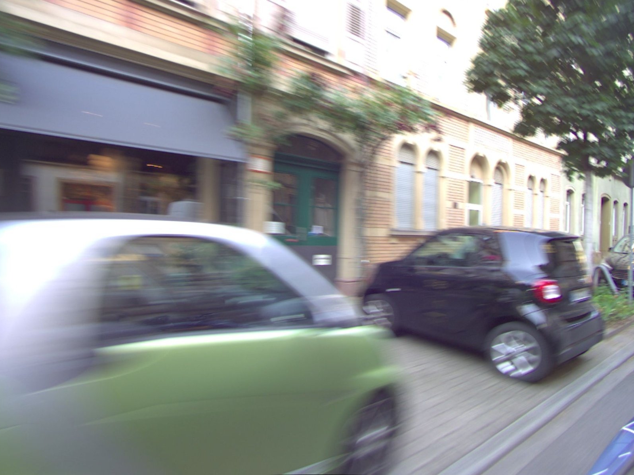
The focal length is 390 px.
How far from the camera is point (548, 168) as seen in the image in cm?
1524

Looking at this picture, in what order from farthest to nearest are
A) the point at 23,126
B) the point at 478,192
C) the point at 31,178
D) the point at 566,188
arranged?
the point at 566,188
the point at 478,192
the point at 31,178
the point at 23,126

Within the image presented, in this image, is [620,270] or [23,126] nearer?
[23,126]

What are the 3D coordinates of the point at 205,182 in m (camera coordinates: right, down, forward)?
(-1.81, -0.86, 6.35)

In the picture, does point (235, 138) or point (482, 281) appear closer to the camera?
point (482, 281)

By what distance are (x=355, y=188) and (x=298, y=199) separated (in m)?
1.40

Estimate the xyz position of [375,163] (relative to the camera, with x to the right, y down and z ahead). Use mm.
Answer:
(1272, -1573, 8610)

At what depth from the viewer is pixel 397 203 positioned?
9727mm

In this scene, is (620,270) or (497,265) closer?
(497,265)

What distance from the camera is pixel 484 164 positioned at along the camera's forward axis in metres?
12.4

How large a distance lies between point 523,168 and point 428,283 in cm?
1127

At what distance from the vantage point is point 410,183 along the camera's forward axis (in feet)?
33.0

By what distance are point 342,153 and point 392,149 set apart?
5.06 feet

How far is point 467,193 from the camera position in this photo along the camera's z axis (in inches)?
450

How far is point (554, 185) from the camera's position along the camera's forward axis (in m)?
15.7

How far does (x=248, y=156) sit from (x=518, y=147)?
10829 millimetres

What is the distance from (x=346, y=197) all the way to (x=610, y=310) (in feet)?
17.2

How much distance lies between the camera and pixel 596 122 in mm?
6838

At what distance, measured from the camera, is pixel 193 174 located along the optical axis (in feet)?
21.2

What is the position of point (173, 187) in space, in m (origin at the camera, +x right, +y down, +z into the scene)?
(-2.26, -0.77, 6.21)

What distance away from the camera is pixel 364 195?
8.41m

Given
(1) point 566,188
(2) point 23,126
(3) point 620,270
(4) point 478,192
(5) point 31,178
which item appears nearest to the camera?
(2) point 23,126

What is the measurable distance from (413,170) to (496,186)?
183 inches
